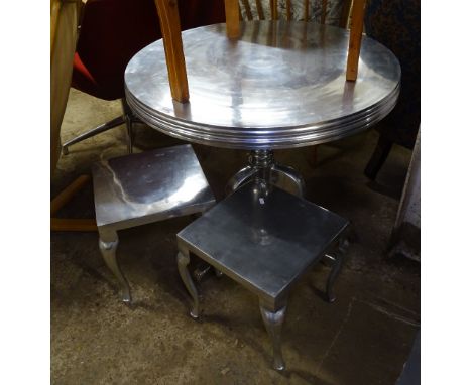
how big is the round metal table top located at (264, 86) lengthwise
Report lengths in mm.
It's 902 millimeters long.
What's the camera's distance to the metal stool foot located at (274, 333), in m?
It's 2.221 meters away.
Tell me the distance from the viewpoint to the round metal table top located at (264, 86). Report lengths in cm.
217.7 centimeters.
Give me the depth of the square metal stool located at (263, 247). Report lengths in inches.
85.9 inches or so.
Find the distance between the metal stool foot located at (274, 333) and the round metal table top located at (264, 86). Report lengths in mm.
Just about 829 millimeters.
